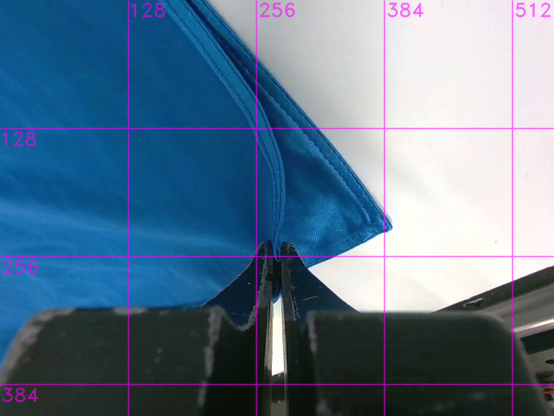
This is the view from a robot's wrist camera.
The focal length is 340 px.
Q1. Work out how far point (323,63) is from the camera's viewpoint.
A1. around 0.140 metres

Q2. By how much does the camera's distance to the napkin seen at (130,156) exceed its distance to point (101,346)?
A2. around 0.150 metres

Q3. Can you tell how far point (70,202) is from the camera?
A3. around 0.205 metres

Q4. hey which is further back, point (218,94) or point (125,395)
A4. point (218,94)

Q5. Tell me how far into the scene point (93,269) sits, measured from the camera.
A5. around 0.245 metres

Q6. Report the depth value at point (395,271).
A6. around 0.208 metres

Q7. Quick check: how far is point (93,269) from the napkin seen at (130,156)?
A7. around 0.111 metres

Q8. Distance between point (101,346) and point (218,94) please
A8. around 0.136 metres

